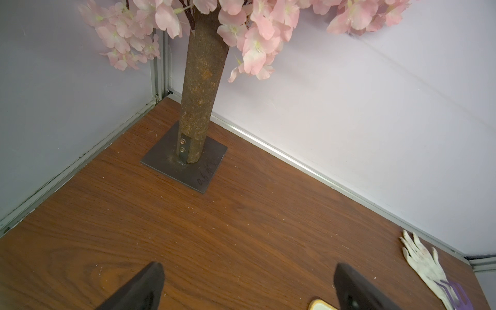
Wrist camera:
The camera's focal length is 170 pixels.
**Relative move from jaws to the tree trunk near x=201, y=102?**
Head 7.3 centimetres to the left, 4.9 centimetres up and 22.3 centimetres forward.

